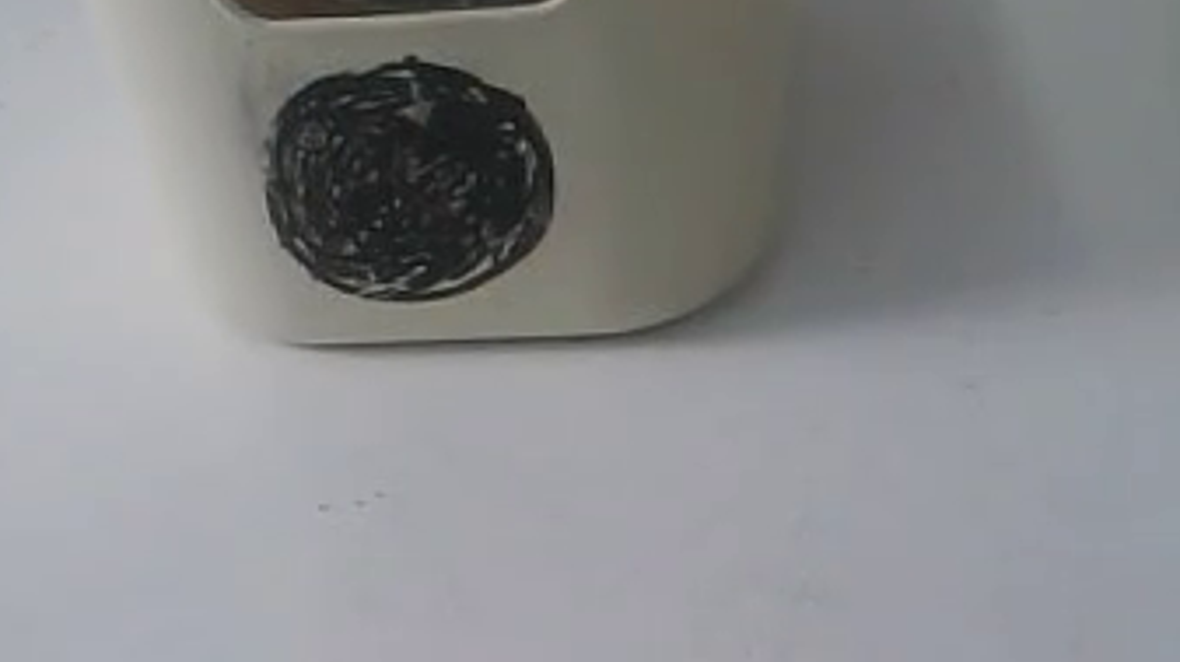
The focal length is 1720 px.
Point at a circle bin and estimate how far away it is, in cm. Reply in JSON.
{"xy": [523, 138], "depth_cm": 38.1}
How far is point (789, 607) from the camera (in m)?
0.345
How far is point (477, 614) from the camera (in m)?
0.355
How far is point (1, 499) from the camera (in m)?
0.405
